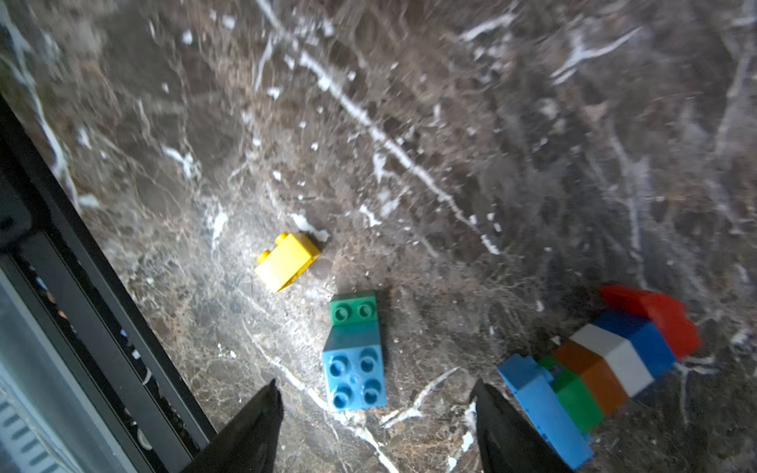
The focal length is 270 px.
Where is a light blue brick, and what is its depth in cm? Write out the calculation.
Pixel: (356, 379)
Edges: (323, 369), (382, 364)
Size in pixels = sqrt((382 - 323)**2 + (369 - 364)**2) = 59 px
Real size ~ 3.1 cm
Distance = focal length * real size / size in pixels = 270 * 3.1 / 59 = 14.2 cm
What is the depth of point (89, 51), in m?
0.19
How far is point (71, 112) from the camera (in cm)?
18.8
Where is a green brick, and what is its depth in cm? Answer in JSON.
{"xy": [355, 313], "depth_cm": 17.8}
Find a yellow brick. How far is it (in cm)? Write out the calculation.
Pixel: (286, 260)
Edges: (274, 248), (300, 275)
Size in pixels = sqrt((300 - 274)**2 + (275 - 248)**2) = 37 px
Real size ~ 2.2 cm
Distance = focal length * real size / size in pixels = 270 * 2.2 / 37 = 16.1 cm
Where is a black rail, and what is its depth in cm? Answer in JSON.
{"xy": [94, 286], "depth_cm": 19.4}
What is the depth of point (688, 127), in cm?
19.8
